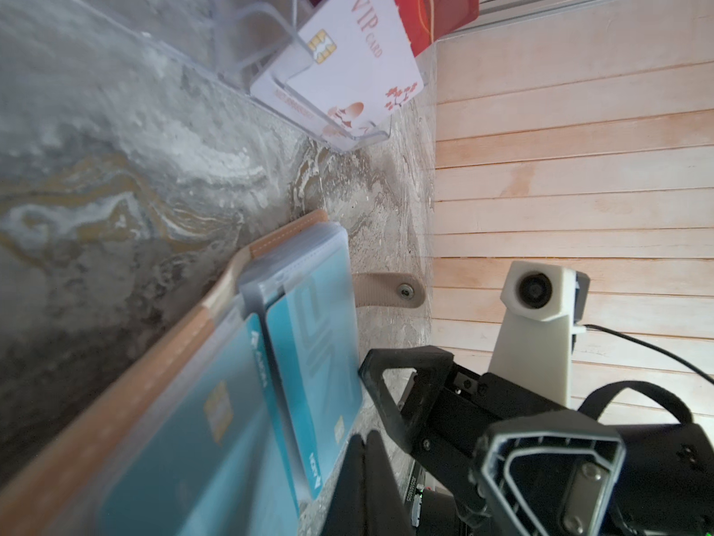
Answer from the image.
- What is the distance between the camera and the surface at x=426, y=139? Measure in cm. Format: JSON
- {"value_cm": 49.0}
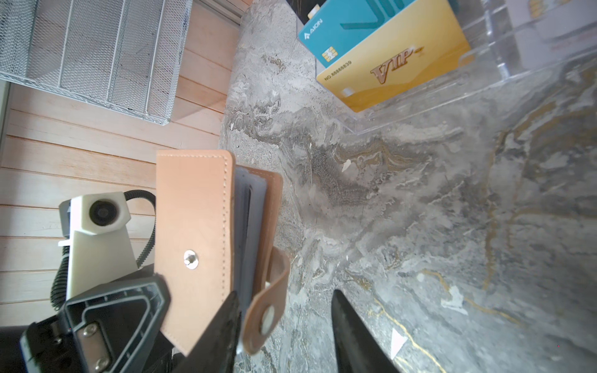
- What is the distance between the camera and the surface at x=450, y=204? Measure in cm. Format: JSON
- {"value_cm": 12.7}
